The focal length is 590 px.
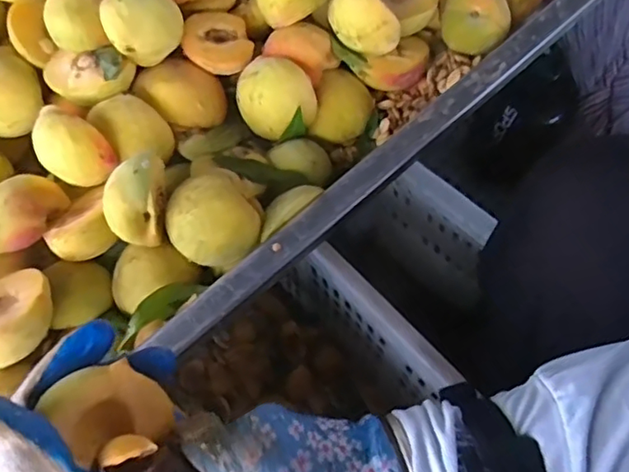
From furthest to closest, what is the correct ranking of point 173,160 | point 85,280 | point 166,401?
point 173,160
point 85,280
point 166,401

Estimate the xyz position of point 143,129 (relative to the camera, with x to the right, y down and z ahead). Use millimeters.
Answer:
(-121, -76, 416)

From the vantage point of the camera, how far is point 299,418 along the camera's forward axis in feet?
0.987

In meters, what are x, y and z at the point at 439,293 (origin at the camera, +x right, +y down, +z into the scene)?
(0.167, 0.076, 0.784)

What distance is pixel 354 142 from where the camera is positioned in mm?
462

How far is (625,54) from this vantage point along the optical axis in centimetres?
64.8

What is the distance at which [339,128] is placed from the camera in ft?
1.474

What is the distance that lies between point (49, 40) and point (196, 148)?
0.436 feet

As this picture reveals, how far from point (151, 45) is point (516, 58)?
26.6cm

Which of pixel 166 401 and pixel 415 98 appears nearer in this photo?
pixel 166 401

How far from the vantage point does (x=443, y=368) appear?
0.513 meters

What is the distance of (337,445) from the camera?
29.0 centimetres

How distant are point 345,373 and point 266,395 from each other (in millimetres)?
102

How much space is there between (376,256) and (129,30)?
481 mm

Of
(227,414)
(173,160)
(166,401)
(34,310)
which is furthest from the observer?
(227,414)

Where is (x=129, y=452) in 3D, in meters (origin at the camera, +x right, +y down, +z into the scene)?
(-0.081, 0.095, 0.267)

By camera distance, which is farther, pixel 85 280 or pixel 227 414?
pixel 227 414

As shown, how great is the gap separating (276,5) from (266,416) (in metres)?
0.292

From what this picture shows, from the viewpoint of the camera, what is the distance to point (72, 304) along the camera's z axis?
0.396m

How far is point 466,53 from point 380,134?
0.097 meters

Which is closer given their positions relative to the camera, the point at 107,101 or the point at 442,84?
the point at 107,101

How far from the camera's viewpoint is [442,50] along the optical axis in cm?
47.6

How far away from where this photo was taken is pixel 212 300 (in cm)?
37.1
